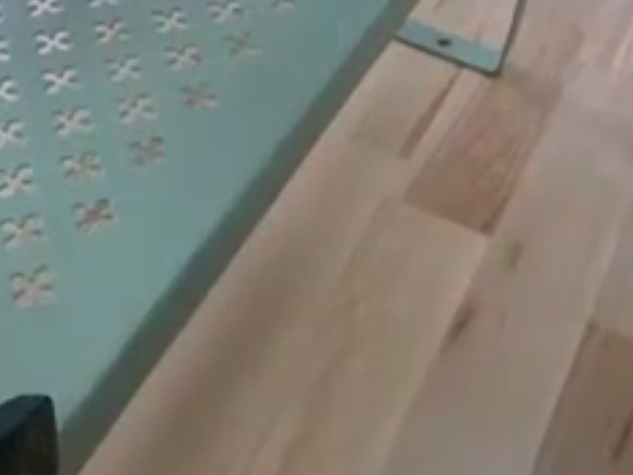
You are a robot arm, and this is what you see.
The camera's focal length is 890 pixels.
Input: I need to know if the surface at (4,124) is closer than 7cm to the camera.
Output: No
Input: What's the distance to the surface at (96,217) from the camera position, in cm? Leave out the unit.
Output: 14.0
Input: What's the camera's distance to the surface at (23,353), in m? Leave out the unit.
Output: 0.124
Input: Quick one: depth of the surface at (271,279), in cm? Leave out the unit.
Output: 32.2
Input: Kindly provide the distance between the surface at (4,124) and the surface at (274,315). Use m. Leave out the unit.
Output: 0.172
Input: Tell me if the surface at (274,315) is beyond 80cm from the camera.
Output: No
